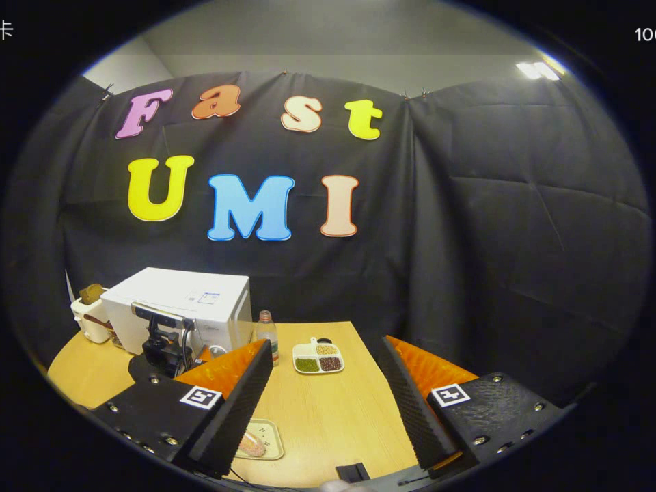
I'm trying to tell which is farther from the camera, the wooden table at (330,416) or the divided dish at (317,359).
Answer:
The divided dish
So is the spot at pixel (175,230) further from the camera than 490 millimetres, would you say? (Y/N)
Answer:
Y
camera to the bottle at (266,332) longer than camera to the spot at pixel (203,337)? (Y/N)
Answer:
Y
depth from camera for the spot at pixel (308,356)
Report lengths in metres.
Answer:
About 0.601 metres
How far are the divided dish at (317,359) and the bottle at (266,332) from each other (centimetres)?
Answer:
About 19.9 centimetres
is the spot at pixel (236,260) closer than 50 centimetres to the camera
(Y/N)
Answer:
N
